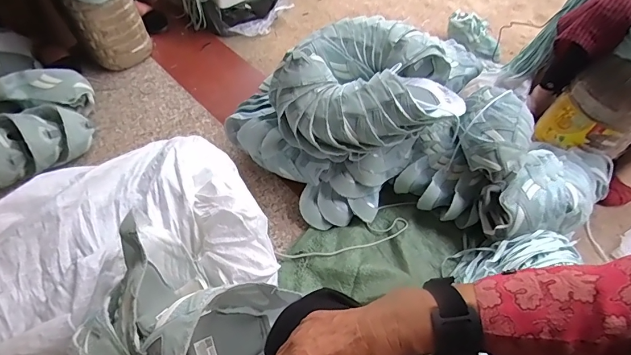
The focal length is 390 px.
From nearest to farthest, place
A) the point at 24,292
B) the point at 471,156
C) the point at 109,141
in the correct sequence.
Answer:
1. the point at 24,292
2. the point at 471,156
3. the point at 109,141

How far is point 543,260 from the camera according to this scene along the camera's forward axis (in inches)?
28.07

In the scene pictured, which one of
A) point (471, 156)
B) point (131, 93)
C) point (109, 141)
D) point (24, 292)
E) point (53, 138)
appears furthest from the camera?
point (131, 93)

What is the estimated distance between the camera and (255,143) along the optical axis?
925 mm

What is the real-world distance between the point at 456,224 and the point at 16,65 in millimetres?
1387

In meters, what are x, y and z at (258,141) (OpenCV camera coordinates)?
(-0.136, -0.086, 0.921)

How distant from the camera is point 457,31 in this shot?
1504mm

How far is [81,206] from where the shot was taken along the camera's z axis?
683mm

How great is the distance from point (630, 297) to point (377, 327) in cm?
18.1

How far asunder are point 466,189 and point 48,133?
3.334 ft

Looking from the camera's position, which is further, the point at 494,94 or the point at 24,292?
the point at 494,94

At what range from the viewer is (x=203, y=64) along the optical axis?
128.8cm

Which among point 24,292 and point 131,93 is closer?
point 24,292

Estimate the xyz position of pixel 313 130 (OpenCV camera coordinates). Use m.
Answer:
(-0.004, -0.099, 0.815)

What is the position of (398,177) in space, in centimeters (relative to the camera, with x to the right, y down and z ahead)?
(19.7, 0.1, 91.5)

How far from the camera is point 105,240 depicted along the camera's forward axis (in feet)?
2.15

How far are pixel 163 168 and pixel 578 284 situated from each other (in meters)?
0.66

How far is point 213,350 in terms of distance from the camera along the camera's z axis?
469 mm

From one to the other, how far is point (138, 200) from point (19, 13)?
87.1cm

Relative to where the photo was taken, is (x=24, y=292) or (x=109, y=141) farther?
(x=109, y=141)

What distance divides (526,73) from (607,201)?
462mm

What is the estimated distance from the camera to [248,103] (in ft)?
3.38

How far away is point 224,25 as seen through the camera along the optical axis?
136.3 centimetres
